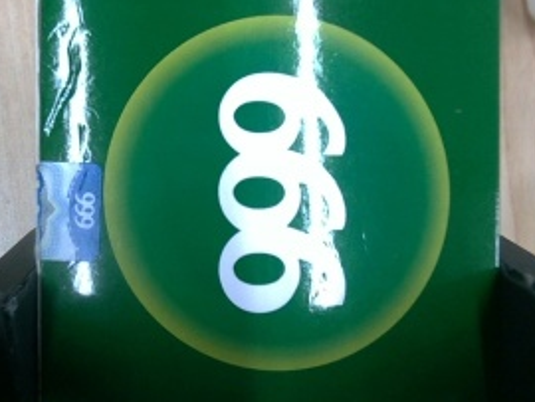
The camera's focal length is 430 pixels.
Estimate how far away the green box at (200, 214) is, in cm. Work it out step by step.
True size ≈ 6.6 cm
Endpoints: (39, 213), (495, 216)
Apparent size = √((495 − 39)² + (216 − 213)²) = 456 px
Distance = focal length × true size ÷ apparent size = 430 × 6.6 ÷ 456 = 6.2 cm
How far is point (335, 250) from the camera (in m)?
0.060
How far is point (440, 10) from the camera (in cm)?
6.1
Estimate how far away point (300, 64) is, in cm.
6.0
